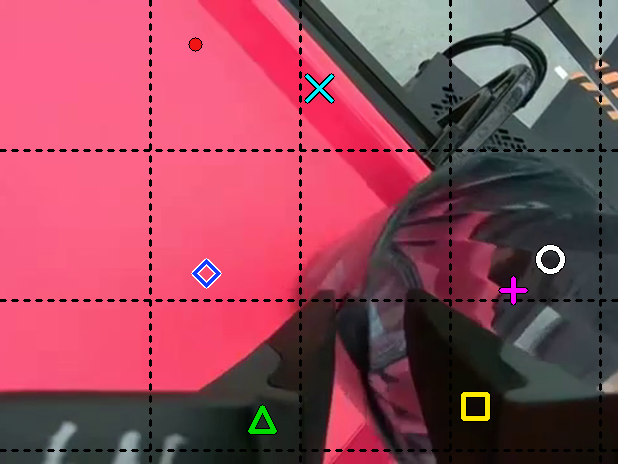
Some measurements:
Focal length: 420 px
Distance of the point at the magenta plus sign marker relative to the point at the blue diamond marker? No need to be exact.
~5 inches.
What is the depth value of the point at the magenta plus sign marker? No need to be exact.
~5 inches.
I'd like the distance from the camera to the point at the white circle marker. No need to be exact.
~5 inches.
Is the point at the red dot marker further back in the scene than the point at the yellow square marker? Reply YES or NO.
YES.
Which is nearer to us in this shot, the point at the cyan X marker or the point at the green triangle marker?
The point at the green triangle marker.
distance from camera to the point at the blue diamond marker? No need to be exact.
~8 inches.
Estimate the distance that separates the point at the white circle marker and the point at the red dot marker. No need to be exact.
~7 inches.
